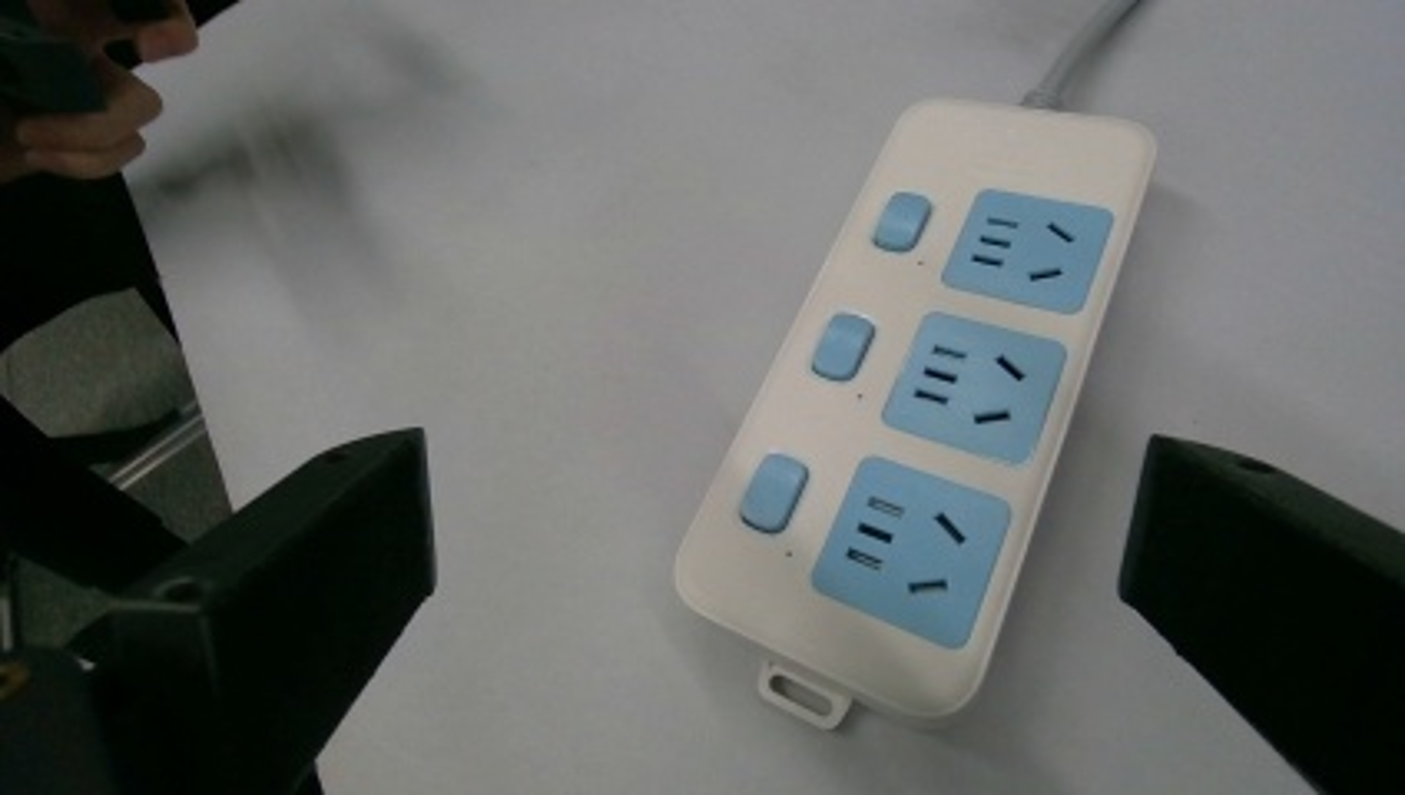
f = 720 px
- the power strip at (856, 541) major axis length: 17.3 cm
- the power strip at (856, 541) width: 6.9 cm
